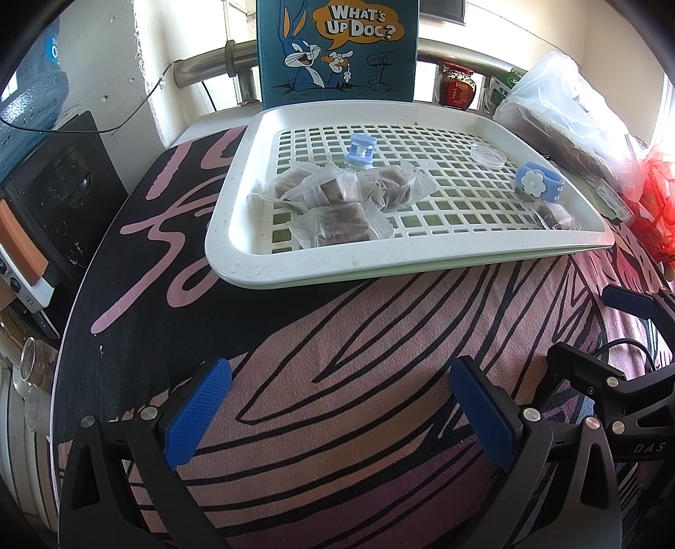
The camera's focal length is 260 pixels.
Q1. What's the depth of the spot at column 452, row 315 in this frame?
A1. roughly 0.13 meters

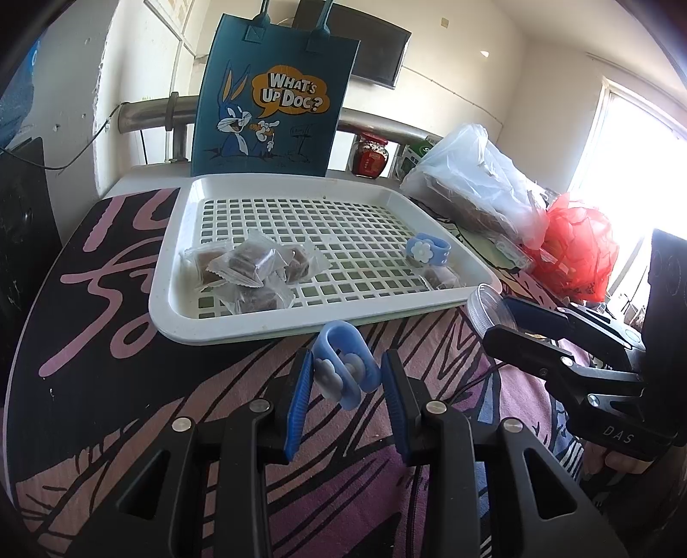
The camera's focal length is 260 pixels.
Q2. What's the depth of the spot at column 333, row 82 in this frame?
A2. roughly 0.36 meters

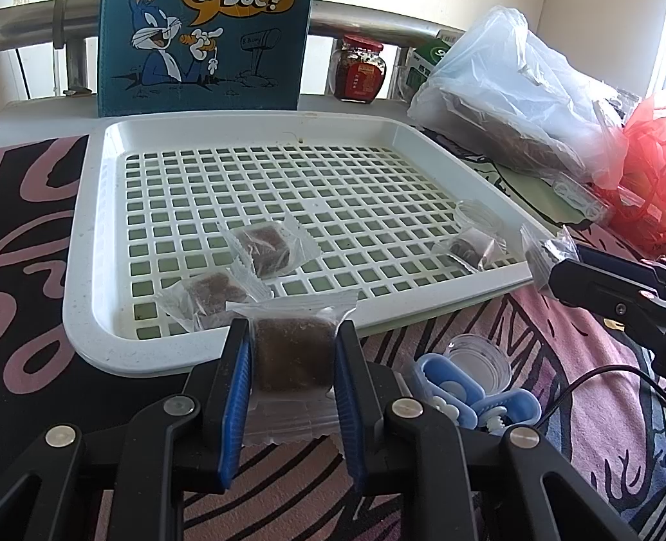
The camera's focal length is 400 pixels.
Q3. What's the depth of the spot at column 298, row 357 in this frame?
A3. roughly 0.11 meters

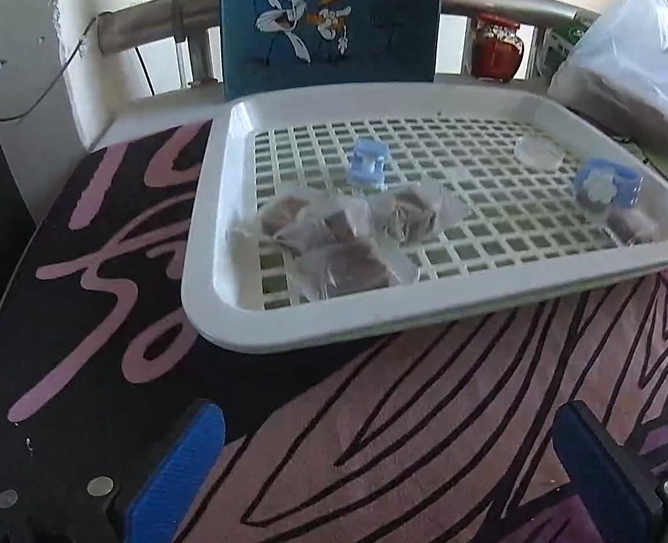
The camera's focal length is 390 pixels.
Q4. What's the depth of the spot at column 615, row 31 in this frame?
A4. roughly 0.33 meters

